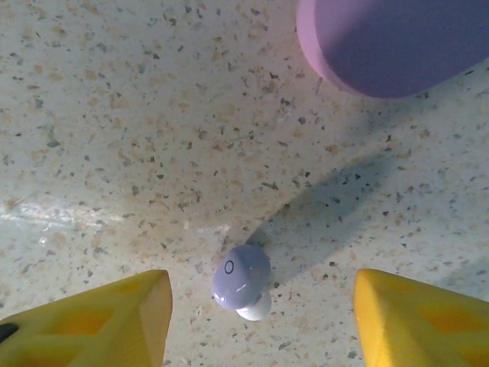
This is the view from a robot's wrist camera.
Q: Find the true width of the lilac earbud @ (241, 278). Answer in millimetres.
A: 19mm.
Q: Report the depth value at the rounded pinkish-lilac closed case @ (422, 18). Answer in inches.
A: 2.9in.
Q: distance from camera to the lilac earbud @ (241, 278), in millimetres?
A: 102mm.
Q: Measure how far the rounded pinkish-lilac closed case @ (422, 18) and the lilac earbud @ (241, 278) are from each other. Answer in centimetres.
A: 8.2cm.
